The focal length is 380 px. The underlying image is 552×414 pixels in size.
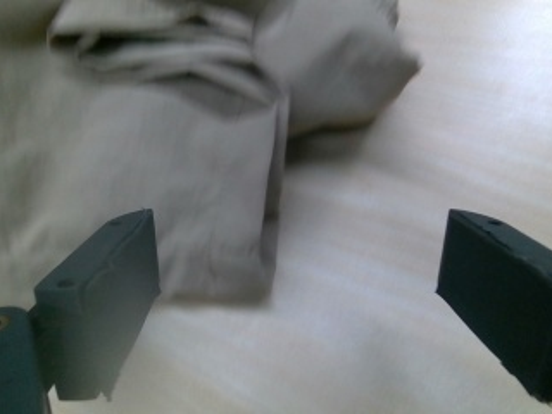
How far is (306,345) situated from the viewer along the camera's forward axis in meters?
0.145

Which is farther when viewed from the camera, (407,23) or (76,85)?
(407,23)

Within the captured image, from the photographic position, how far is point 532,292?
70 millimetres

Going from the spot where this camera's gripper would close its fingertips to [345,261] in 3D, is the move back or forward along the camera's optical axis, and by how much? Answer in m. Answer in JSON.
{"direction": "forward", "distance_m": 0.050}

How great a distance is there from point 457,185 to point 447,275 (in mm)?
101

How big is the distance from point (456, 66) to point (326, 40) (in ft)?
0.331

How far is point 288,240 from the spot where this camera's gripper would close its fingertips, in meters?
0.057

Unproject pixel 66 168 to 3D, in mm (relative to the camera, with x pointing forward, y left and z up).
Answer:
(169, 96, 18)

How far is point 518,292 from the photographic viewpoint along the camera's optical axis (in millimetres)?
73

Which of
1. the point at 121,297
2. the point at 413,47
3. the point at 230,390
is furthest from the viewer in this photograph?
the point at 413,47

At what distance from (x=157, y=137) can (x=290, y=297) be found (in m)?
0.092

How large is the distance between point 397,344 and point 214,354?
7.0 centimetres

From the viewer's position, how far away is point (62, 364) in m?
0.065

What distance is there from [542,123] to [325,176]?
0.119m

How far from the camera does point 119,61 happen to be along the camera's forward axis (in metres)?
0.177

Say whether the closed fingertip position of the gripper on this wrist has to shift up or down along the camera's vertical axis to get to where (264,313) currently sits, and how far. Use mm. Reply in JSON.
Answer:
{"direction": "down", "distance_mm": 37}

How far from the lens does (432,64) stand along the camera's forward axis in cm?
22.6

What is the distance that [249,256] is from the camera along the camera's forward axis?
15.2cm

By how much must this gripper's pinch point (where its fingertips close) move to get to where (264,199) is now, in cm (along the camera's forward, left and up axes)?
(4.6, 1.0, 1.0)

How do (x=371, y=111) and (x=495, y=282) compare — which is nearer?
(x=495, y=282)

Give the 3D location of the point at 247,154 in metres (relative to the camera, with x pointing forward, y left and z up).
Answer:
(0.164, 0.013, 0.023)

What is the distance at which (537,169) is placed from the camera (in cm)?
18.3

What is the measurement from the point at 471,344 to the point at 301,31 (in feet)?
0.490

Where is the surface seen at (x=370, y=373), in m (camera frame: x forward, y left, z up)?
(0.139, -0.035, -0.062)

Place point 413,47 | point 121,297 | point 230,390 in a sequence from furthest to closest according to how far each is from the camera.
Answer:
point 413,47, point 230,390, point 121,297

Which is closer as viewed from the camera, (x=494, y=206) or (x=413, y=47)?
(x=494, y=206)

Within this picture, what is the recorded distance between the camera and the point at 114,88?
17.7cm
